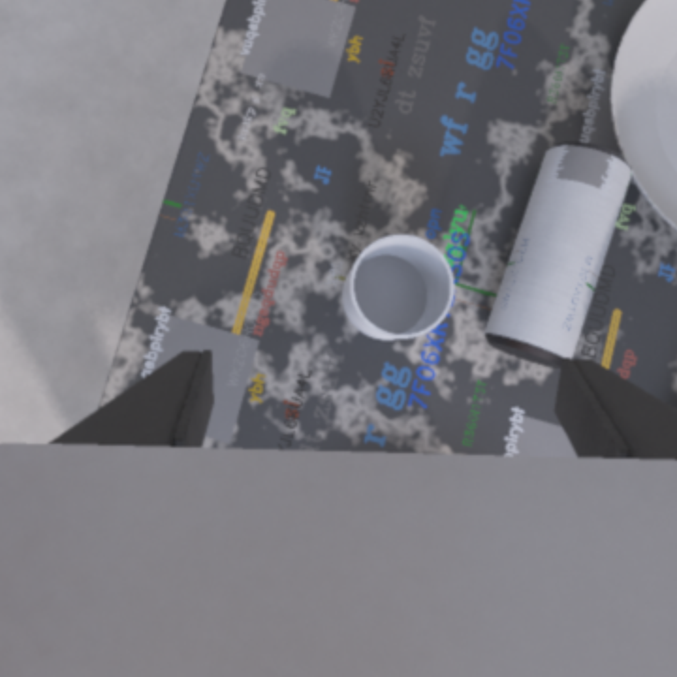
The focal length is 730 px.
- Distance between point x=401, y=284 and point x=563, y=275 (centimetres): 10 centimeters
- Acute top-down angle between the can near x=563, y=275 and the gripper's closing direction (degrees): 71°
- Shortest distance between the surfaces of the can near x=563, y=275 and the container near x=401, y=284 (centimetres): 3 centimeters
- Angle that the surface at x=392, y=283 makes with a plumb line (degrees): 90°
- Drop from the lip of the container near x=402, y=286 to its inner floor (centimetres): 6 centimeters
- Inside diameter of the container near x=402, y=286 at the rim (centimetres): 5 centimeters
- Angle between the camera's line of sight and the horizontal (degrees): 85°
